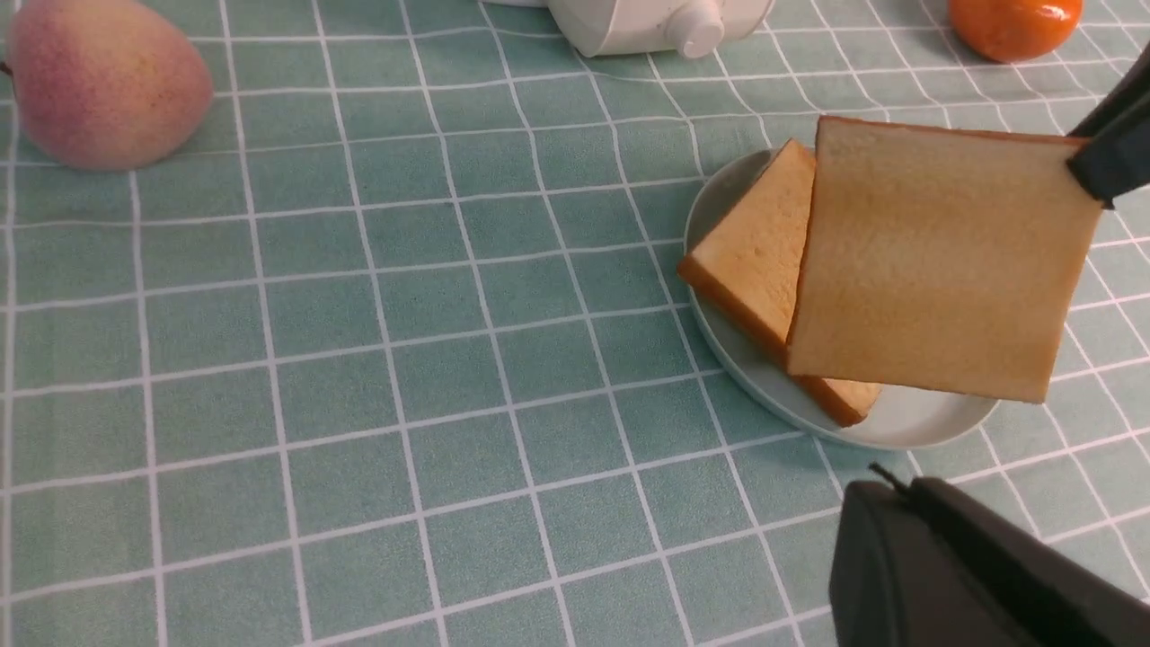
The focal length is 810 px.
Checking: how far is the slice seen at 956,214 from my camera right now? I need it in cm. 31
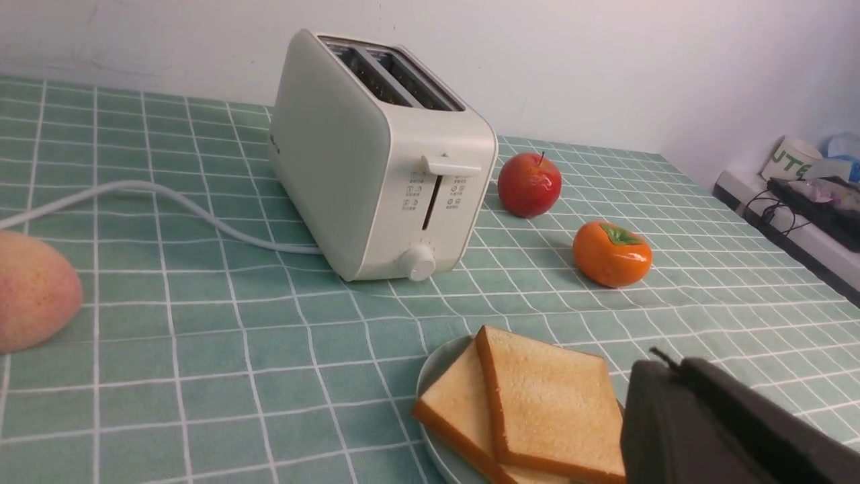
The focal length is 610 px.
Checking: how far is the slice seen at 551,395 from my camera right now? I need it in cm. 44
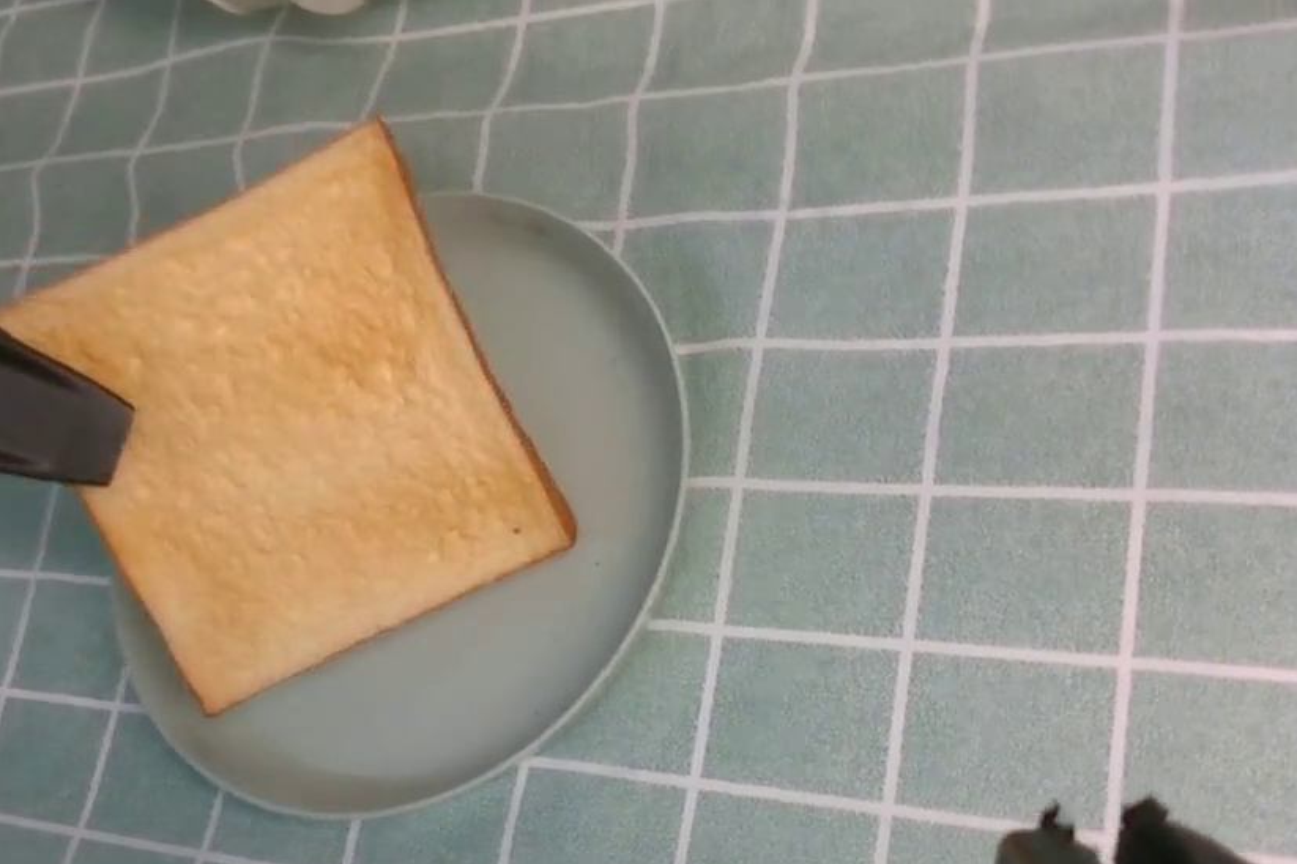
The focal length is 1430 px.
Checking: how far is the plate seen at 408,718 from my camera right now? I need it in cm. 40
